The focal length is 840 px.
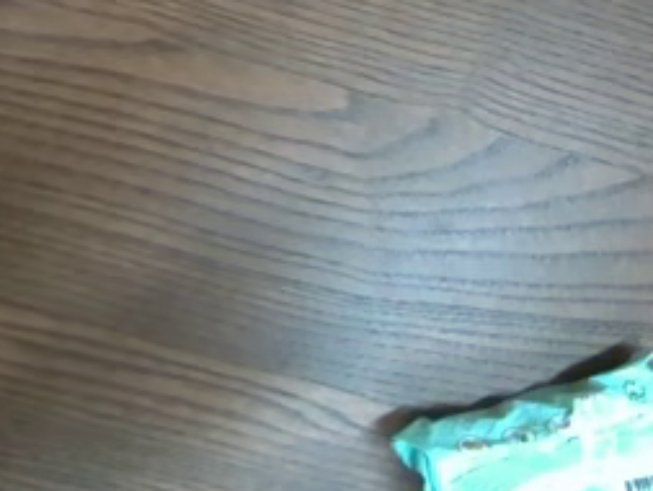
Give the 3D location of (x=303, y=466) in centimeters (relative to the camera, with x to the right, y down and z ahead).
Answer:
(-1.0, 9.3, 35.3)

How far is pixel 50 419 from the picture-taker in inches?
13.37

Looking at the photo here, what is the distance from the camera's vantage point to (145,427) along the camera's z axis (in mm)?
345

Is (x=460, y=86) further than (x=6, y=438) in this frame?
Yes

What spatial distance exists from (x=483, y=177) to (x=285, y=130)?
0.286 feet

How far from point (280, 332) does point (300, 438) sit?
0.149ft

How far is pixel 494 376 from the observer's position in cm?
36.3

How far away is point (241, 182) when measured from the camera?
0.349 meters

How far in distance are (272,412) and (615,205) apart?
0.567ft

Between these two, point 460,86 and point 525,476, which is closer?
point 525,476

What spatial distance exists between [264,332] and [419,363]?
2.65 inches

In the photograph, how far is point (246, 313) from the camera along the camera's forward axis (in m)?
0.350

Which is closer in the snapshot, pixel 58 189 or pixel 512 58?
pixel 58 189

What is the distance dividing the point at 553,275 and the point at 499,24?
11.0cm

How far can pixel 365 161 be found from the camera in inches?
14.01

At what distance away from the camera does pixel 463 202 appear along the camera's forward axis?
36.1cm

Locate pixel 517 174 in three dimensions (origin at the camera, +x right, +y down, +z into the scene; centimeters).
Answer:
(8.1, -3.0, 36.4)

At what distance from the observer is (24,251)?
33.8 cm

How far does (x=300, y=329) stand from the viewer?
0.353m

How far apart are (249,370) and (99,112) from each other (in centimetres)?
12.4

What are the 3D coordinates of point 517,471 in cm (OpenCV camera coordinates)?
(7.5, 8.9, 33.4)
